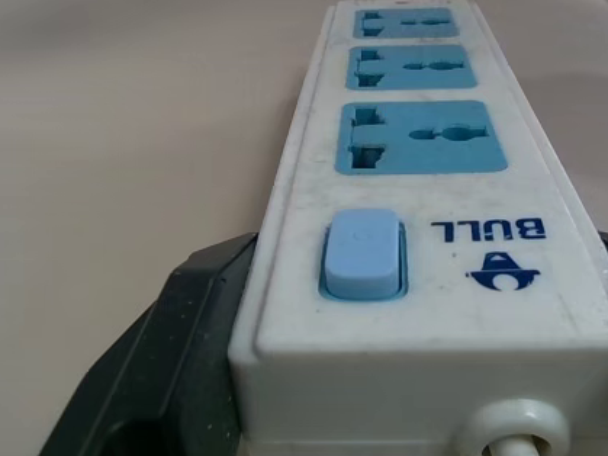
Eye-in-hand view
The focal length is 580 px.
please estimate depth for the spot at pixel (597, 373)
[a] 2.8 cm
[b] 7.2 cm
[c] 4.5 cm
[b] 7.2 cm
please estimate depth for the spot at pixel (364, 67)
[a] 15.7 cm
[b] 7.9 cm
[a] 15.7 cm
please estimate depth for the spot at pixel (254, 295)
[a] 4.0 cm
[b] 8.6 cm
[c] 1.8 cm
[b] 8.6 cm
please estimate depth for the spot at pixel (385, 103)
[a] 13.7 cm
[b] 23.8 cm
[a] 13.7 cm
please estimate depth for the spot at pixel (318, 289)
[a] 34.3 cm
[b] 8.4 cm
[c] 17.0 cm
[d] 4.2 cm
[b] 8.4 cm
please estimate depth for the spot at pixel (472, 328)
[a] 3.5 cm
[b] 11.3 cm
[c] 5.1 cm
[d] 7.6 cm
[d] 7.6 cm
